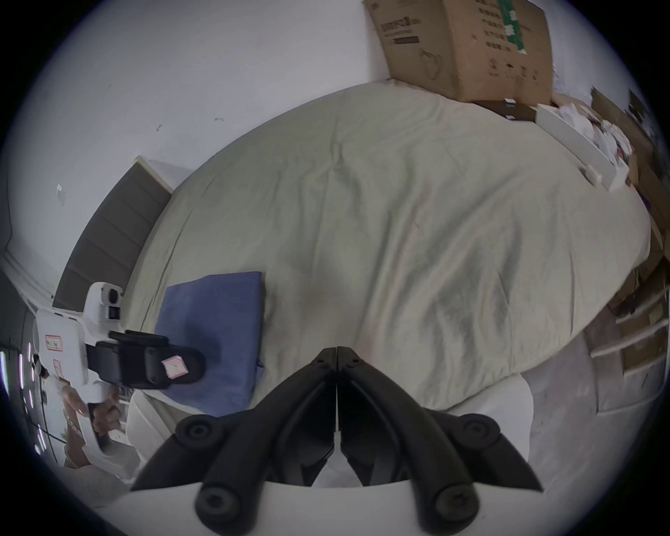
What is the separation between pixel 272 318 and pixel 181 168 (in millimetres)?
1310

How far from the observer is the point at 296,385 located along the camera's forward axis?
0.066 metres

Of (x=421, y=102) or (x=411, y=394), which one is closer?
(x=411, y=394)

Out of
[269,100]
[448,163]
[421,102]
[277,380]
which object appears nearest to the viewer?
[277,380]

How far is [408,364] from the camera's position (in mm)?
160

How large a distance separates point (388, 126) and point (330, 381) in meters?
0.485

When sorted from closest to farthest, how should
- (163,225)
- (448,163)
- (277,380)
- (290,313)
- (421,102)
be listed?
(277,380)
(290,313)
(448,163)
(421,102)
(163,225)

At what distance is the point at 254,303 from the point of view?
22.6cm

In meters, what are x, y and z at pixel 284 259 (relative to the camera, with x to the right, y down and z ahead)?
(-0.069, -0.013, 0.267)

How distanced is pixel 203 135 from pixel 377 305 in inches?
49.48

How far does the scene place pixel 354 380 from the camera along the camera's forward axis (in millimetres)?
69

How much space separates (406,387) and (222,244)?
14.87 inches

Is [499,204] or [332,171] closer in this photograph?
[499,204]

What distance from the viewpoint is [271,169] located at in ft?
1.408

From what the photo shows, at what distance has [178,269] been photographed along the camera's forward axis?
14.94 inches

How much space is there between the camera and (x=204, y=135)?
78.8 cm

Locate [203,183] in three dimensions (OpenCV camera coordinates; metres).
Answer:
(-0.524, -0.339, 0.636)

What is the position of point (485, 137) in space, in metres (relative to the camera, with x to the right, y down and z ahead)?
(0.301, -0.261, 0.262)

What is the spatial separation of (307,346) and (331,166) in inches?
12.06

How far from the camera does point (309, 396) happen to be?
61mm

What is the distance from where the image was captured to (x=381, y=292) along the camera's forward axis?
7.85 inches

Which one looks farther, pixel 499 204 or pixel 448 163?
pixel 448 163

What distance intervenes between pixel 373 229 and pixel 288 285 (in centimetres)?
12.8
